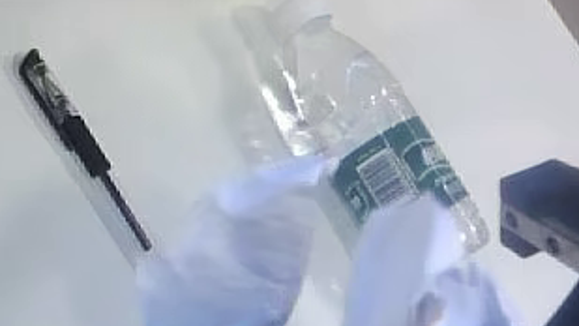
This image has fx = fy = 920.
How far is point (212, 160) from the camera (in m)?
0.481
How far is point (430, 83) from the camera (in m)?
0.612
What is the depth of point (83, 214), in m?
0.424
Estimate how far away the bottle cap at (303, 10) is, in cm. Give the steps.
Physical span ~ 3.4 cm
Edges: (273, 27), (324, 0)
Span in the image = sqrt((324 - 273)**2 + (27 - 0)**2) = 58 px
Depth = focal length * physical span / span in the image = 920 * 3.4 / 58 = 53.9 cm
